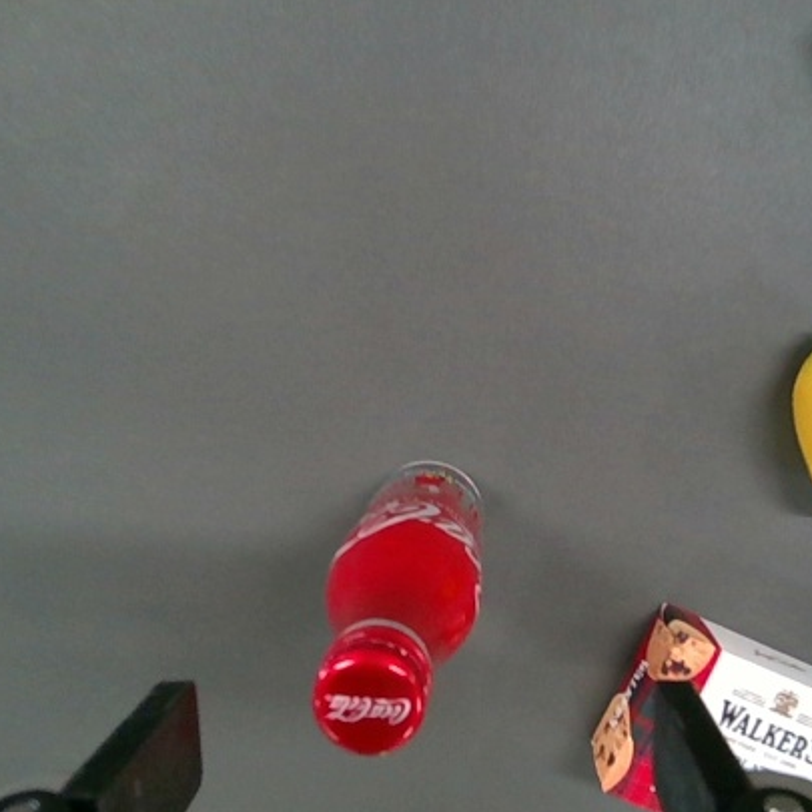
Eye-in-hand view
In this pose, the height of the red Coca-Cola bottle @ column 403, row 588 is 18.1 cm.
